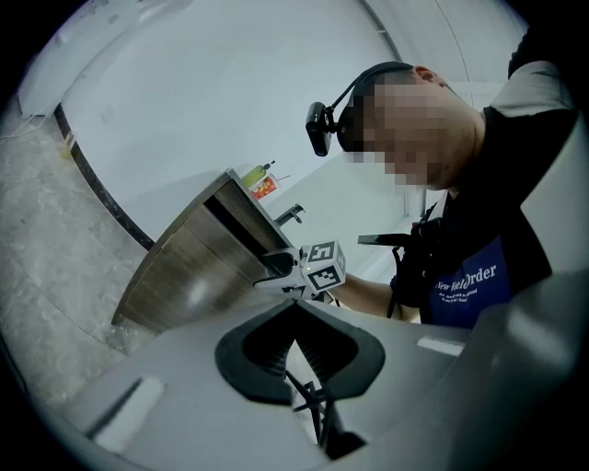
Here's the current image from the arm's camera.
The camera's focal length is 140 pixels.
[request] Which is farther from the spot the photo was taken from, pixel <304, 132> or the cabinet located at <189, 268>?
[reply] pixel <304, 132>
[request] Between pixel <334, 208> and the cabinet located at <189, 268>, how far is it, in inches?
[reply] roughly 46.3 inches
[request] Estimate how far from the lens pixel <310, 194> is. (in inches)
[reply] roughly 42.0 inches
